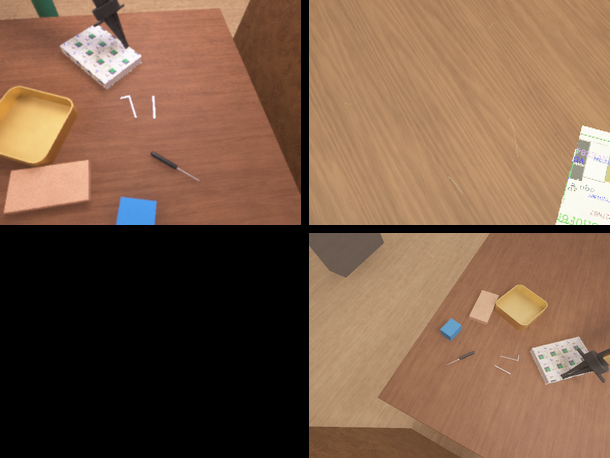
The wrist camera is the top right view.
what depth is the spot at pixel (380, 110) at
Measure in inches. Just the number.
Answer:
9.6
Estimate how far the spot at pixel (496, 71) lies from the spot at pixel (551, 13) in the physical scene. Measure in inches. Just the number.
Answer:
2.6
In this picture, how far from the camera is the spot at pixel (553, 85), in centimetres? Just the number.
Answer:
23.6
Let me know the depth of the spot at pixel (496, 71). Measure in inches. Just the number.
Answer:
9.7
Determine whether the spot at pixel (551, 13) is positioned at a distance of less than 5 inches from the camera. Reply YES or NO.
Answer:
NO
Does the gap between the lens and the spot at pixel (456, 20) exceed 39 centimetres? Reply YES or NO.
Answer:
NO
